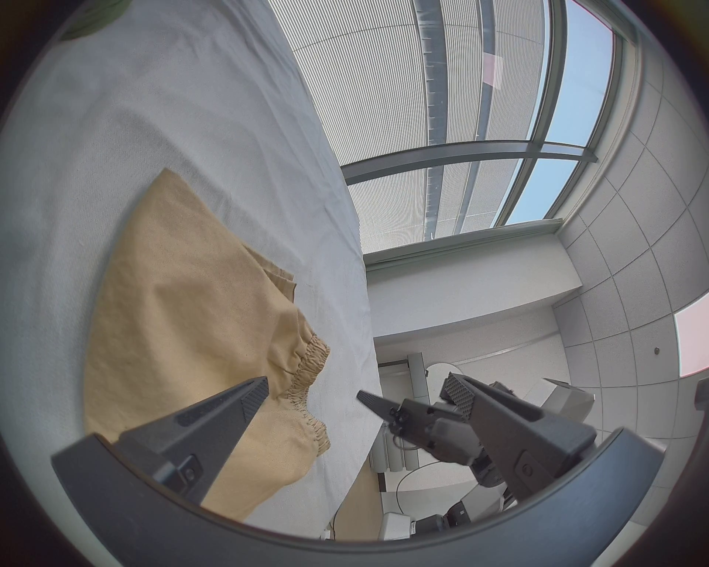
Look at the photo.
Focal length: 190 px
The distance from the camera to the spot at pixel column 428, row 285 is 2.0 metres.
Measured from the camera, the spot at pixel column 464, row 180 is 1.4 metres away.
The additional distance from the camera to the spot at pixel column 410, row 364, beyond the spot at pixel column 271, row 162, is 1.8 metres.
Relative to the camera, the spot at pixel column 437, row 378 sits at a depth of 2.2 metres.
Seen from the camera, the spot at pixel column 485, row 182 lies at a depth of 1.4 metres.
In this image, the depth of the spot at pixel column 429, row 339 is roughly 2.4 metres.
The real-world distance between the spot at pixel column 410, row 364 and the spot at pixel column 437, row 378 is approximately 0.5 metres.
